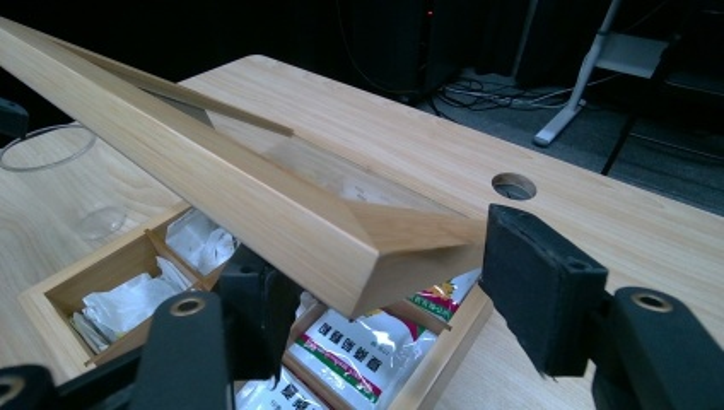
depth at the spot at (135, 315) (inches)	9.3
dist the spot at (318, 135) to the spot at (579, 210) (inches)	12.5
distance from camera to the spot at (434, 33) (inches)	65.6
